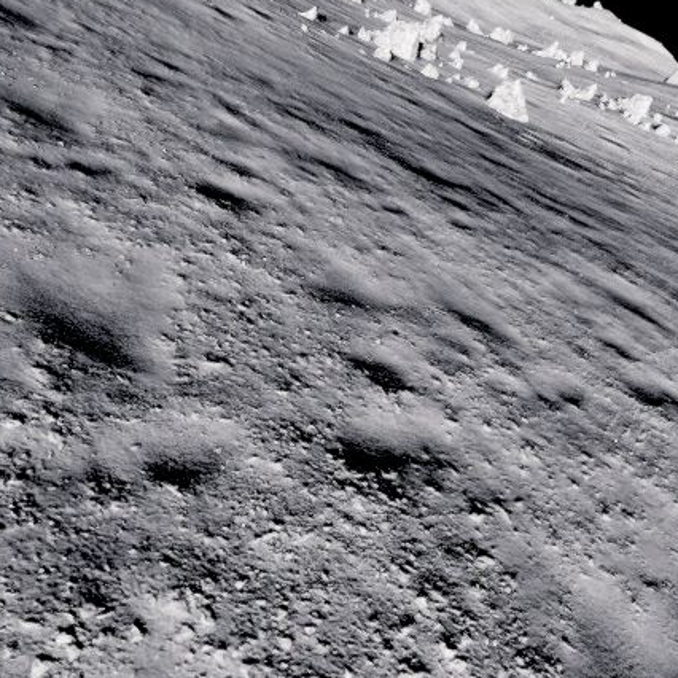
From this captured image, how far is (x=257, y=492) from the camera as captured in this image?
328 centimetres

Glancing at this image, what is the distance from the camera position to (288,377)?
13.9ft

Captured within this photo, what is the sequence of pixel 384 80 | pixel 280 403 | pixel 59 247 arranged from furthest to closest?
pixel 384 80, pixel 59 247, pixel 280 403

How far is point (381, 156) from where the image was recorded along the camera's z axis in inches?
397

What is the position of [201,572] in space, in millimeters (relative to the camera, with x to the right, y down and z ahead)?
(-730, 1267, 2787)

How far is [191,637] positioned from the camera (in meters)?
2.52

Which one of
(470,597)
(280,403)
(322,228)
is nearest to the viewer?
(470,597)

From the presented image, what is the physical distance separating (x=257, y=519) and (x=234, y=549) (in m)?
0.24

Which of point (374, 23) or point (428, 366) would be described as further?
point (374, 23)

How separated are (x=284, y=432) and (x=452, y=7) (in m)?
90.5

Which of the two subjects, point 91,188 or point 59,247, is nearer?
point 59,247

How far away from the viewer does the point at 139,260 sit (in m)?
4.88

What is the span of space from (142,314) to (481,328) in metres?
3.66

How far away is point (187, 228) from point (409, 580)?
417 centimetres

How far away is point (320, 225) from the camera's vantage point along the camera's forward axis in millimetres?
6726

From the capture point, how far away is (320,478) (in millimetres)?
3515

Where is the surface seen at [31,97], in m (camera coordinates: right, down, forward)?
(-3.76, -2.96, 6.89)

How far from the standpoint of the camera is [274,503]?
3252 millimetres

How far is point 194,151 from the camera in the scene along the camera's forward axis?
7.25 m

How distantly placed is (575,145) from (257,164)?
56.6 feet

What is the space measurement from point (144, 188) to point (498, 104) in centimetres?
1825

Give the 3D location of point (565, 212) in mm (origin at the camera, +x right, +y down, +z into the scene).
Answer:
(5440, -2998, 11790)
